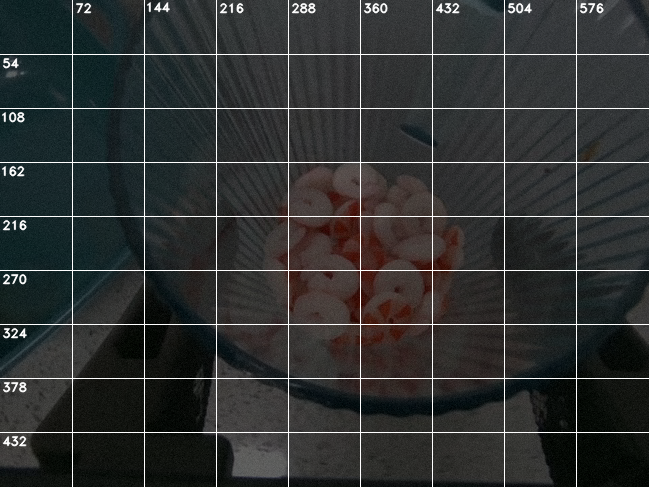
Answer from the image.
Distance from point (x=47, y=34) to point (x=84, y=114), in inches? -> It comes to 1.9 inches.
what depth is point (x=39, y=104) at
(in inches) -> Roughly 11.3 inches.
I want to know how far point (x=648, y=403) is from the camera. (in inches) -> Roughly 2.8 inches from the viewpoint.
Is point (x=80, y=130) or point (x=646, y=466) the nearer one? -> Point (x=646, y=466) is the nearer one.
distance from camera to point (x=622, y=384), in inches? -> Around 3.0 inches.
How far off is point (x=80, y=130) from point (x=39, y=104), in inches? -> Approximately 1.2 inches.
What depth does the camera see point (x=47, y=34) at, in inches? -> Depth: 10.2 inches.
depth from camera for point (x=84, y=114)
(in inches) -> Its depth is about 11.3 inches.
